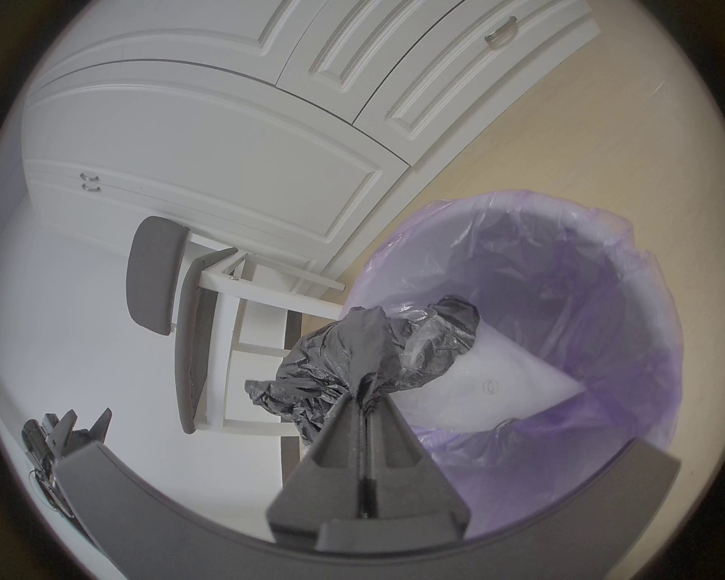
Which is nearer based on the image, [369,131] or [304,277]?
[369,131]

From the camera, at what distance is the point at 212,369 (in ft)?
0.937

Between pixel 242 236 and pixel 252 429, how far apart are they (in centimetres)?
56.6

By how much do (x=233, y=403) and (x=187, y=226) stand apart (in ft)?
2.570

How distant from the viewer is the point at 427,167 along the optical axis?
0.451m

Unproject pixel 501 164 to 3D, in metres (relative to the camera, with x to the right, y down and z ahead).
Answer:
(0.291, -0.264, 0.313)

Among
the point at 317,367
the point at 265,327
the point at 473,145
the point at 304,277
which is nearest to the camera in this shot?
the point at 317,367

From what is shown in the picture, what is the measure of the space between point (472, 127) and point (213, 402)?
83.7 centimetres

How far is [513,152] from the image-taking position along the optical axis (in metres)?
0.288

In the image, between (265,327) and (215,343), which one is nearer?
(215,343)

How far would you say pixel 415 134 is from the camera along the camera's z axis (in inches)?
14.62

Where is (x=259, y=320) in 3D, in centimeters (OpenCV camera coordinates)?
(-57.8, 16.7, 101.5)

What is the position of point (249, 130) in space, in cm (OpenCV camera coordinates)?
(-25.1, -35.6, 32.2)

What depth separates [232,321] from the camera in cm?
28.8

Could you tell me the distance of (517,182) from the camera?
0.923 feet

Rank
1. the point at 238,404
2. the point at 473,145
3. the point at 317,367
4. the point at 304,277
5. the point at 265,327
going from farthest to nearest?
1. the point at 265,327
2. the point at 238,404
3. the point at 304,277
4. the point at 473,145
5. the point at 317,367

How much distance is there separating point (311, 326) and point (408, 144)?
2.927 feet

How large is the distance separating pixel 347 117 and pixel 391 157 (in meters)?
0.141

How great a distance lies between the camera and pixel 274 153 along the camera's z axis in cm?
38.0

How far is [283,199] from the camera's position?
492mm

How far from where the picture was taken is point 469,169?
1.259ft

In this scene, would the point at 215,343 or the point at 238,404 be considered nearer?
the point at 215,343

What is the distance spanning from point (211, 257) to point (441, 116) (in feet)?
1.836
